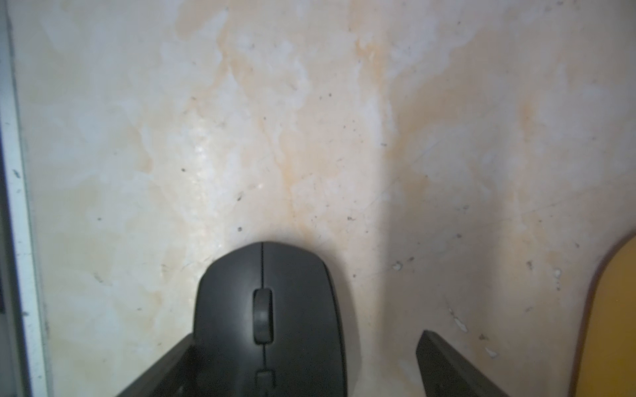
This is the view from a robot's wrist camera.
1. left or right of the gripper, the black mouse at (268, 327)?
left
